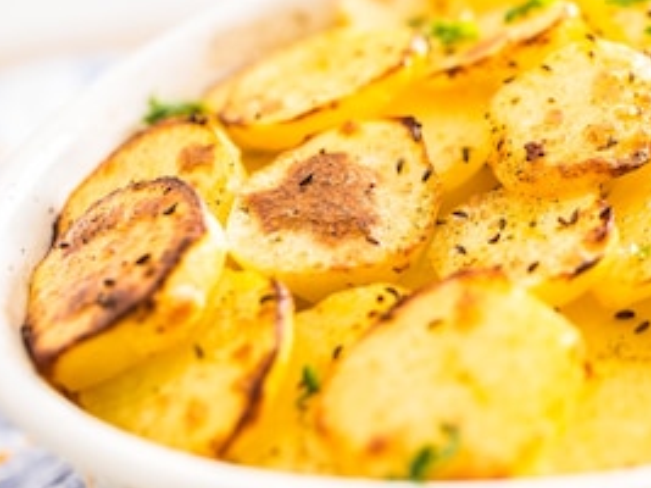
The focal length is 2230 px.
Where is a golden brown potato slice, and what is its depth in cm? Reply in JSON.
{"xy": [454, 384], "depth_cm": 42.0}
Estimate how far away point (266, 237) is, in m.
0.480
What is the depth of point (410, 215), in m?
0.484
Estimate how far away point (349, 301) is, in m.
0.463
